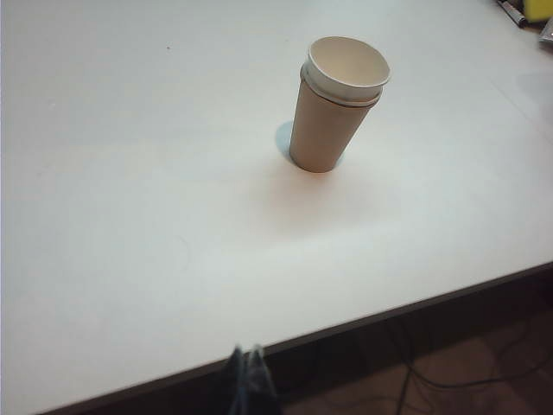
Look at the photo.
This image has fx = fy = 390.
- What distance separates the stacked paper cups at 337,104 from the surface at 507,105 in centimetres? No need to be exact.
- approx. 37 cm
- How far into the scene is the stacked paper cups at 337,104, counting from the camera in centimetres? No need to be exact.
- approx. 33 cm
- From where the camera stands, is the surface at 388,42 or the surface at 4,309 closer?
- the surface at 4,309
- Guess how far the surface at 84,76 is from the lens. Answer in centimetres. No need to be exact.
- approx. 42 cm
